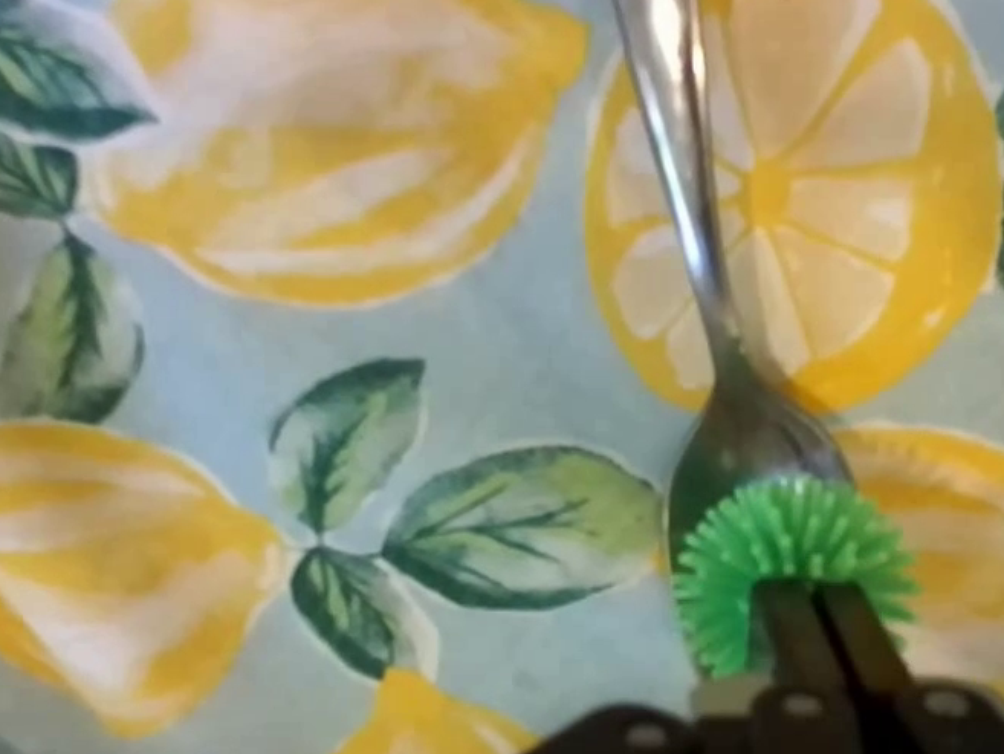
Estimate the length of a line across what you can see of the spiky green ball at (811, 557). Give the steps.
Actual span ≈ 3.7 cm
Edges: (676, 599), (898, 530)
Span in the image = sqrt((898 - 676)^2 + (599 - 530)^2) = 232 px
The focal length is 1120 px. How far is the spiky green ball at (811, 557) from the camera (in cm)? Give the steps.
Distance = focal length * actual span / span in the image = 1120 * 3.7 / 232 = 17.9 cm
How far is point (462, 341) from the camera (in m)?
0.21
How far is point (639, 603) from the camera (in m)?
0.22
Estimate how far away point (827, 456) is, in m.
0.21
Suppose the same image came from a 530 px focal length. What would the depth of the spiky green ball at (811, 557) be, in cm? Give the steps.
Distance = focal length * actual span / span in the image = 530 * 3.7 / 232 = 8.5 cm
